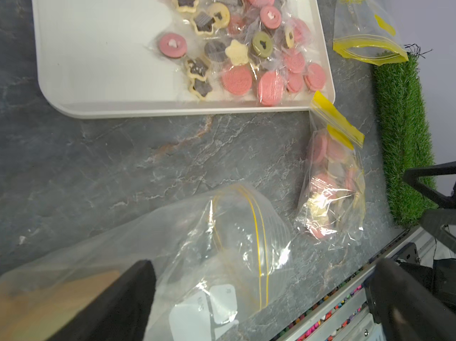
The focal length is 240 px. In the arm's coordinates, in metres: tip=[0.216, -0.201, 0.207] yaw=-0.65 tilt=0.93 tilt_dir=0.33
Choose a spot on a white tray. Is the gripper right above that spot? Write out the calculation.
White tray: at (100, 15)
Spot straight below the gripper: (148, 233)
Gap right in the image ≈ -0.069 m
Gap up in the image ≈ 0.204 m
Image right, in the arm's axes = (cos(yaw), sin(yaw)) = (cos(-0.65), sin(-0.65)) = (0.796, -0.605)
Image up, in the arm's axes = (-sin(yaw), cos(yaw)) = (0.605, 0.796)
Move = gap right × image right + gap up × image up = -0.069 × (0.796, -0.605) + 0.204 × (0.605, 0.796) = (0.068, 0.204) m
Target = tip + move = (0.216, -0.201) + (0.068, 0.204) = (0.284, 0.003) m
Distance to move = √(0.068² + 0.204²) = 0.215 m
Lined up (within 0.02 m)? 0.215 ≥ 0.02, so no
